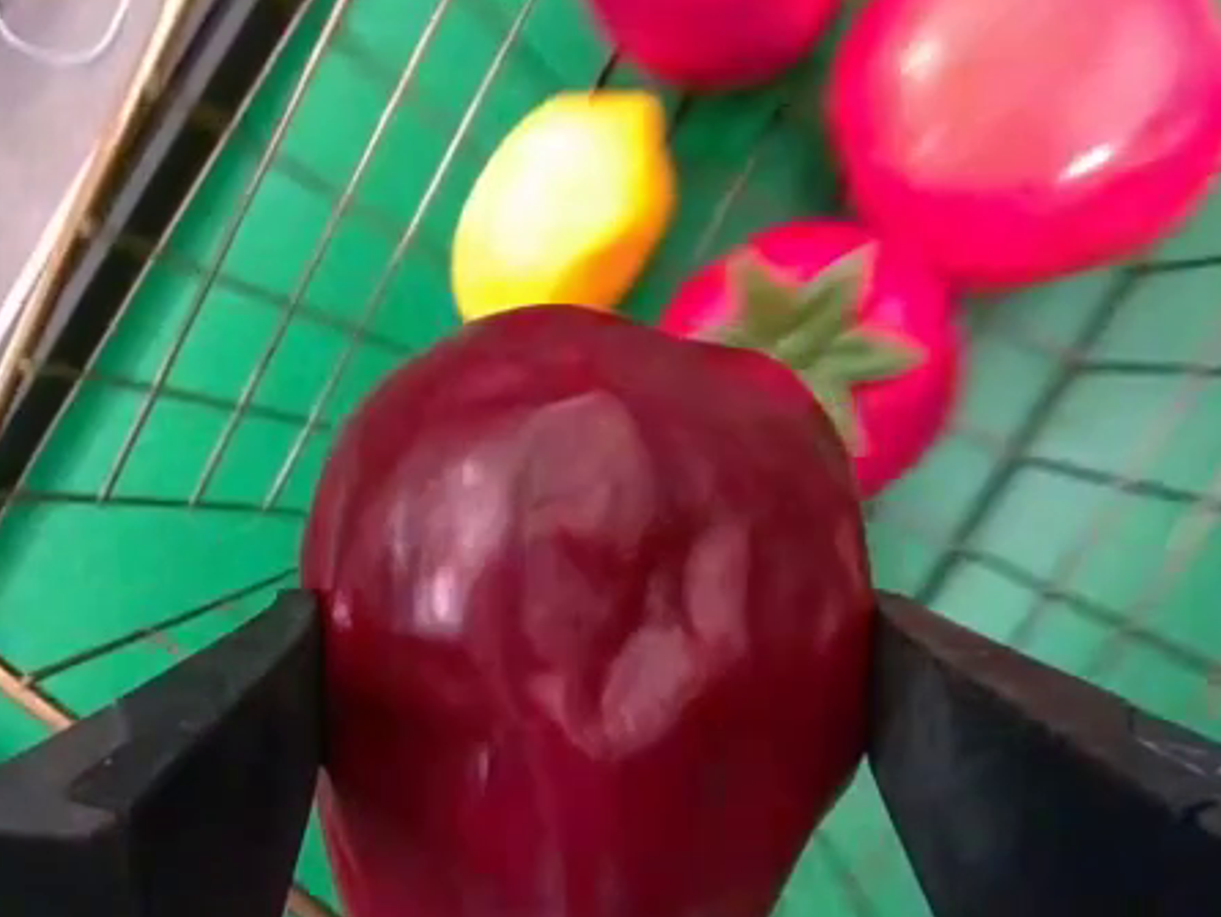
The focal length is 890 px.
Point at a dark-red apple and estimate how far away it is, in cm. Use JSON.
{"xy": [584, 620], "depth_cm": 8.3}
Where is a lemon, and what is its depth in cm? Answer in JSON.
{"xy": [565, 201], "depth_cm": 21.5}
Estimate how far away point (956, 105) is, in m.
0.180
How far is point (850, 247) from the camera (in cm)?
19.0
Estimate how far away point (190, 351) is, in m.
0.297
